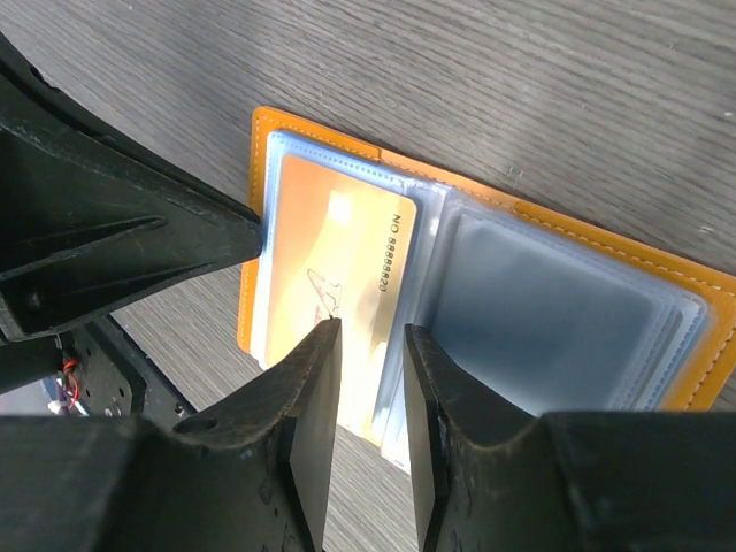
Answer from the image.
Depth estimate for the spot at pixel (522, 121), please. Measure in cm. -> 12.3 centimeters from the camera.
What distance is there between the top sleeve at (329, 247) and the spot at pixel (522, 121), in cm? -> Best guess: 7.0 centimeters.
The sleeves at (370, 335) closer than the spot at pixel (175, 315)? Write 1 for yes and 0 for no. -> 1
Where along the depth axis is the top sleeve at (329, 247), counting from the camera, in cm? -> Approximately 16.1 centimeters.
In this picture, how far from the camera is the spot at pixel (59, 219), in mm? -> The spot at pixel (59, 219) sits about 146 millimeters away.
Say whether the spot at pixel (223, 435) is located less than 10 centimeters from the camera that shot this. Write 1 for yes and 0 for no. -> 1
